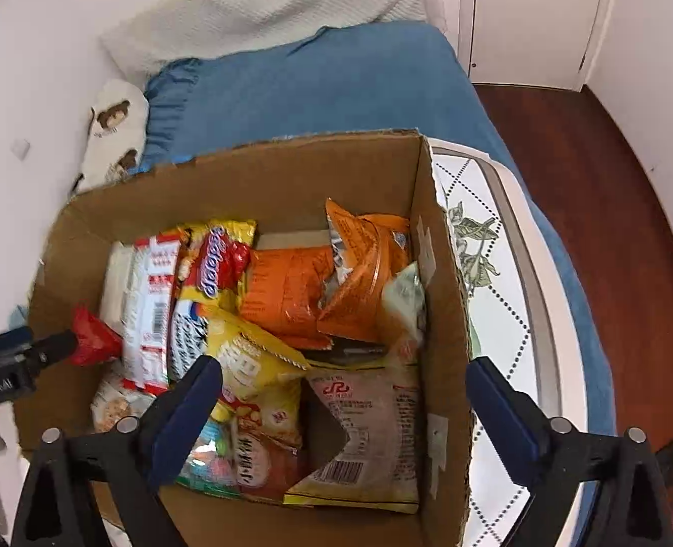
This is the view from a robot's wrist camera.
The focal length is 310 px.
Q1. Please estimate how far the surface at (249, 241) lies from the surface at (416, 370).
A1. Approx. 17.2 centimeters

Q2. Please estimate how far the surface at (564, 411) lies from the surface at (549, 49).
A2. Approx. 192.1 centimeters

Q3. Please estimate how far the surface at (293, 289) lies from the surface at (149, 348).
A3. Approx. 13.2 centimeters

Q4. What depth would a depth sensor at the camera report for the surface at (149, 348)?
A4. Approx. 22.1 centimeters

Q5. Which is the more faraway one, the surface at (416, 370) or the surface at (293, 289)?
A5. The surface at (293, 289)

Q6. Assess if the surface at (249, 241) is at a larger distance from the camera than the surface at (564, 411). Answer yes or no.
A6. Yes

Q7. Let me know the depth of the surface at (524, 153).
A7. Approx. 119.7 centimeters

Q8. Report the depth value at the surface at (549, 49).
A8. Approx. 110.2 centimeters

